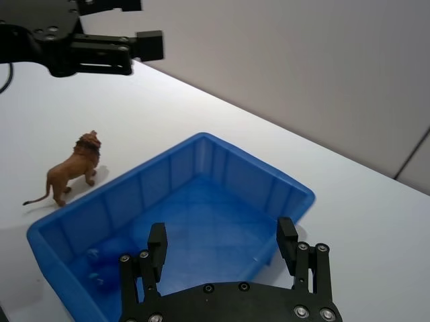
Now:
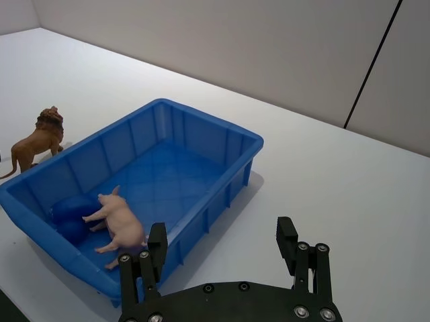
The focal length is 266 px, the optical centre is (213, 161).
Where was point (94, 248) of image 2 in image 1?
hidden
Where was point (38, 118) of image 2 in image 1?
[77, 142]
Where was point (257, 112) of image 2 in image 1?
[299, 150]
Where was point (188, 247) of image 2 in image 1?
hidden
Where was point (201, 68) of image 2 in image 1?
[243, 95]
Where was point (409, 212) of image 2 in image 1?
out of view
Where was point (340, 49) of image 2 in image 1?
[402, 96]
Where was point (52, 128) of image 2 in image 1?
[89, 154]
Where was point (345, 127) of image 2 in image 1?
[396, 177]
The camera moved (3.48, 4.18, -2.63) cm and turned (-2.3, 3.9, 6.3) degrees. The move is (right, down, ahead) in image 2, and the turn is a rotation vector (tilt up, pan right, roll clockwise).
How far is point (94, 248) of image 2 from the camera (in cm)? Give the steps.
Match in image 1: hidden, so can't triangulate
Estimated depth ≈ 28.5 cm
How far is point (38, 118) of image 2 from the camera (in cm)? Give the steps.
Match in image 1: (77, 142)
Lens distortion: small
Corrected for the turn = (77, 142) rotated by (2.3, -3.9, -6.3) degrees = (51, 147)
Disparity in y = 147 − 118 = 29 px
Pixels from centre = 147 − 161 = -14 px
Depth = (focal length × move down − pixels from centre × move ahead) ÷ disparity = (266 × 4.18 − (-14) × (-2.63)) ÷ 29 = (1111.88 − 36.82) ÷ 29 = 1075.06 ÷ 29 = 37.1 cm
